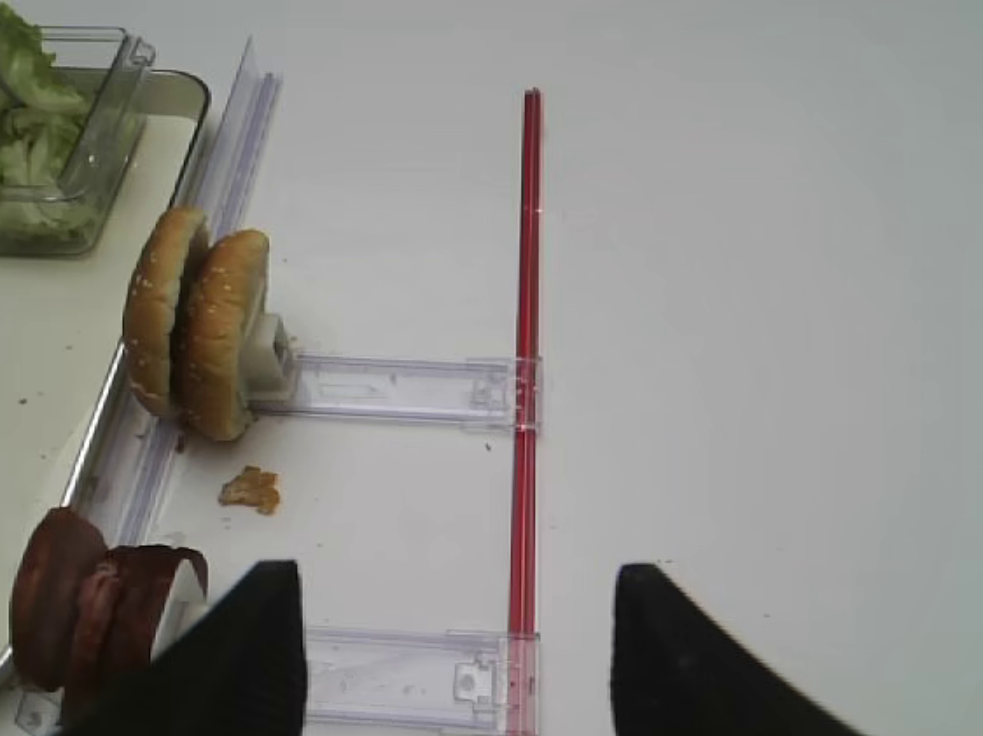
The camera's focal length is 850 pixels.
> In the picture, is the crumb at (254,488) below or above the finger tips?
Above
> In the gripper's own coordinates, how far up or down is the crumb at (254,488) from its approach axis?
Down: 4.0 in
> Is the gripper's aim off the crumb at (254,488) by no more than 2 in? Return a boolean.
False
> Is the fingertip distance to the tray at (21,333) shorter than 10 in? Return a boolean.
False
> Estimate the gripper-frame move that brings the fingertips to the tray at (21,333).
Left: 8.3 in, down: 2.1 in, forward: 12.0 in
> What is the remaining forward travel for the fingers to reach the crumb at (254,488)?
9.2 in
